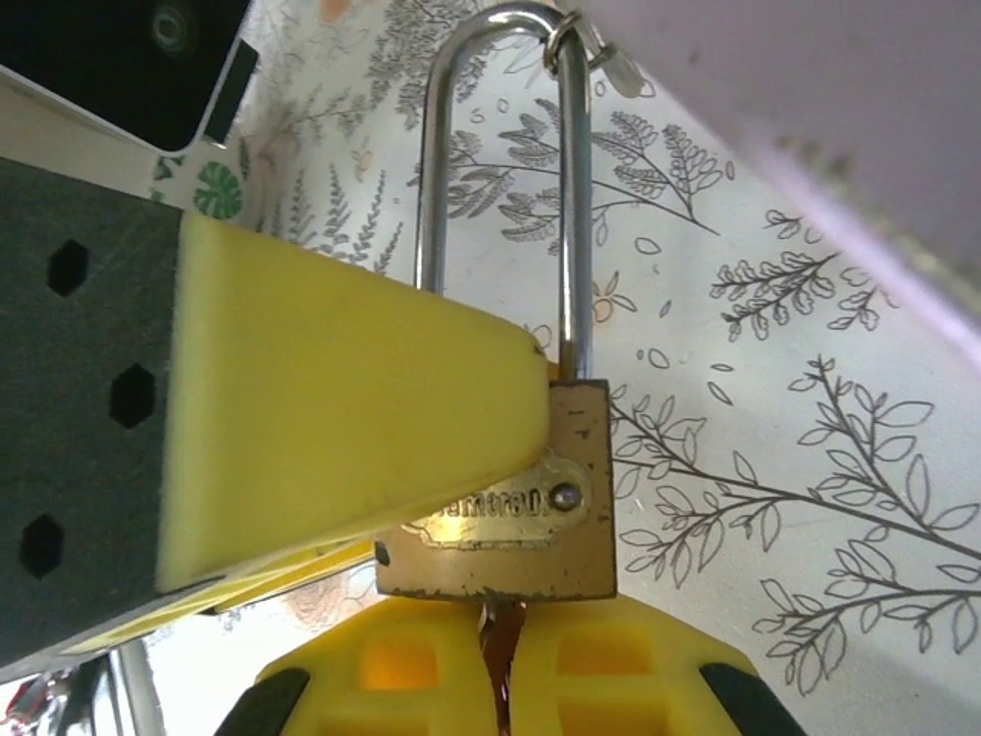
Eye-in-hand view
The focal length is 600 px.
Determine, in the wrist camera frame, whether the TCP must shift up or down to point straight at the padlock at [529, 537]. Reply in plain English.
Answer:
In the wrist camera frame, the gripper points at the padlock at [529, 537] by going up.
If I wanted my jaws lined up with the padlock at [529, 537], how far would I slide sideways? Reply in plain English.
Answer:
The side-to-side move that centers the gripper on the padlock at [529, 537] is 3 mm to the right.
